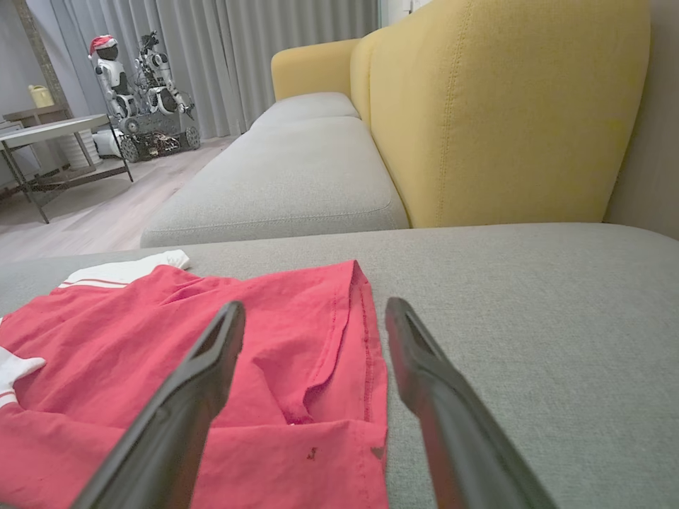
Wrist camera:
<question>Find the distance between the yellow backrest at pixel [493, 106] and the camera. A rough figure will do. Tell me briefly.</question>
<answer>Estimated at 21 inches.</answer>
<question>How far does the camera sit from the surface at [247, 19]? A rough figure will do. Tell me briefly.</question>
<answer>129 inches.</answer>
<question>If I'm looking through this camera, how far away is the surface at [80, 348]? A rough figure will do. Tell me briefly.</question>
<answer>12 inches.</answer>
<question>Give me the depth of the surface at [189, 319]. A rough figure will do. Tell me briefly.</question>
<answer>It's about 12 inches away.</answer>
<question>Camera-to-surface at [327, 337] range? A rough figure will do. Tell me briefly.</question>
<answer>The depth is 11 inches.</answer>
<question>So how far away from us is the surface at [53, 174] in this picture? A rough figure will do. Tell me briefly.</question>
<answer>Close to 109 inches.</answer>
